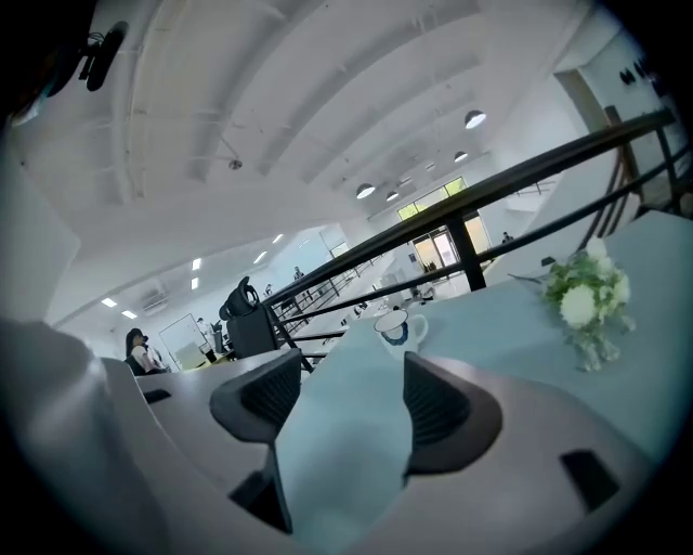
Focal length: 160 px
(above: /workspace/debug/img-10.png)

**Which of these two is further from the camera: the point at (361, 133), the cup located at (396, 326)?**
point at (361, 133)

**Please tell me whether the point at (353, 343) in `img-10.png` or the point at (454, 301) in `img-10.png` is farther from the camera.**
point at (353, 343) in `img-10.png`

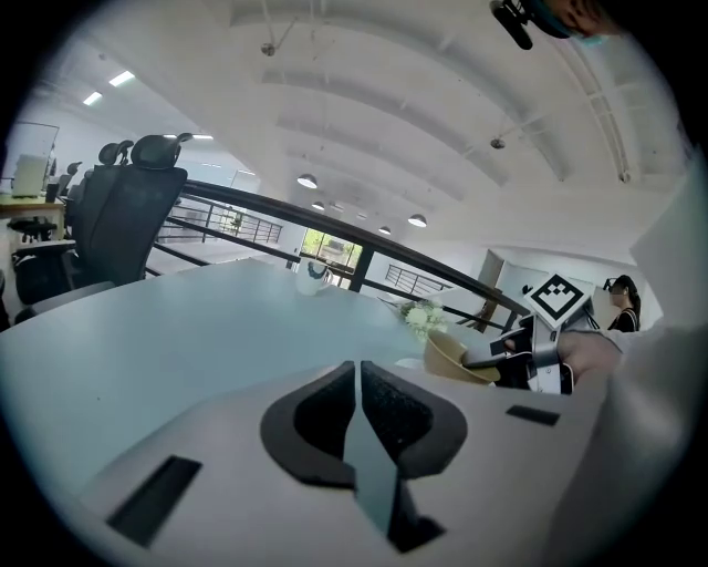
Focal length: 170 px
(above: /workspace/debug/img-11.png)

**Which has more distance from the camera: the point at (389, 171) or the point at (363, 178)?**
point at (363, 178)

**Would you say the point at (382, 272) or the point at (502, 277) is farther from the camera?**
point at (382, 272)

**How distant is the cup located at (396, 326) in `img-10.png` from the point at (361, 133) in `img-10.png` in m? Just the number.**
4.62

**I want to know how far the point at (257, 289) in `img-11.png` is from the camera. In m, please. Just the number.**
0.35

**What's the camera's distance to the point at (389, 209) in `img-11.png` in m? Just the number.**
6.03

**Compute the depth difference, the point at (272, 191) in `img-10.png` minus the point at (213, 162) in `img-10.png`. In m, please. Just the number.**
1.50

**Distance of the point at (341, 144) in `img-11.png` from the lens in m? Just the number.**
3.54

